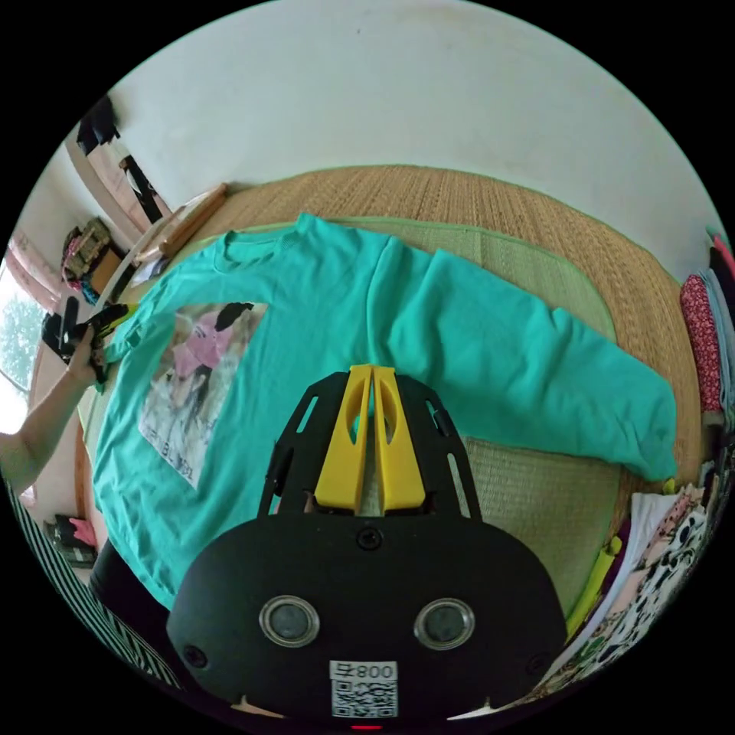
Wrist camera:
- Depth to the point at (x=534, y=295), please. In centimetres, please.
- Around 21.0 centimetres.
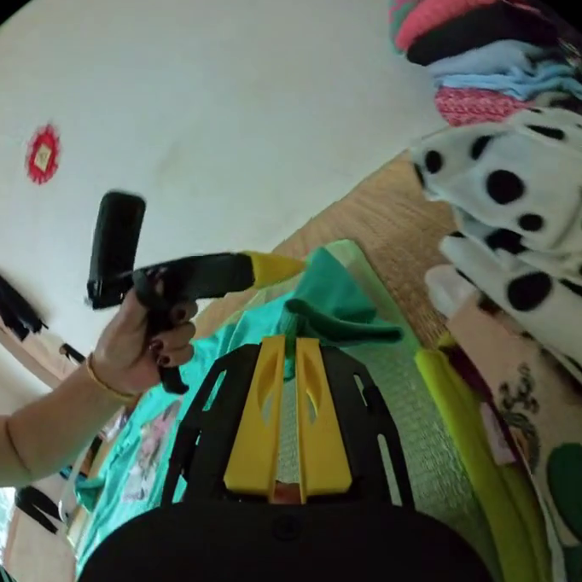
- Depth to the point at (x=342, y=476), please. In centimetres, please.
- Around 5.1 centimetres.
